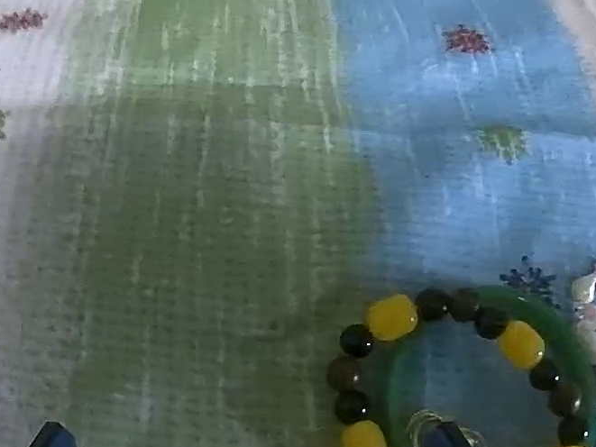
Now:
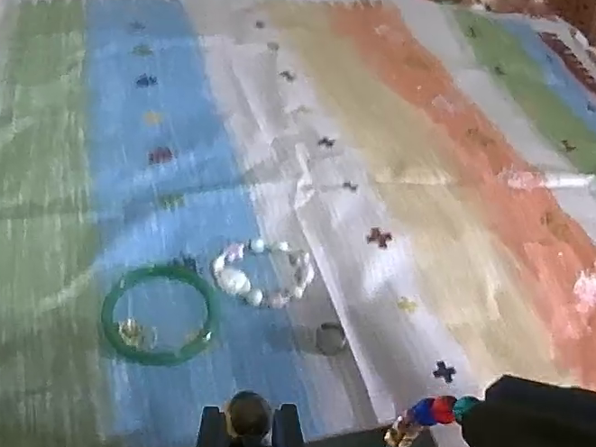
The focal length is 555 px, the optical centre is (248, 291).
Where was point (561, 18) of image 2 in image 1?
out of view
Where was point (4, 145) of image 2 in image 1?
out of view
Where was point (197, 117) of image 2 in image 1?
out of view
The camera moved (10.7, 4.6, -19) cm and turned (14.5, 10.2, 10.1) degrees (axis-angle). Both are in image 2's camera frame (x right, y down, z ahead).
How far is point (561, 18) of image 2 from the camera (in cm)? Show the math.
Same point in image 1: out of view, so can't triangulate
Depth by eye ~ 82.0 cm
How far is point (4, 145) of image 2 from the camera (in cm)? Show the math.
Same point in image 1: out of view, so can't triangulate
Depth by eye ~ 41.7 cm
